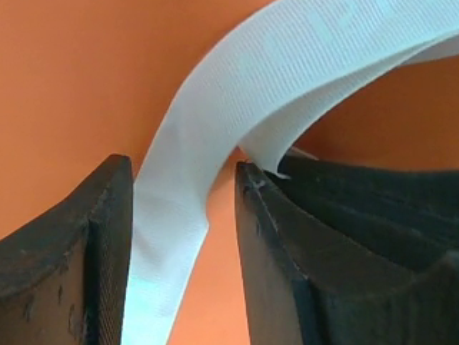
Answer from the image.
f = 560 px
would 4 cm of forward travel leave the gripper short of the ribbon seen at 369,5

No.

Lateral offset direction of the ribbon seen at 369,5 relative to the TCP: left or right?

Right.

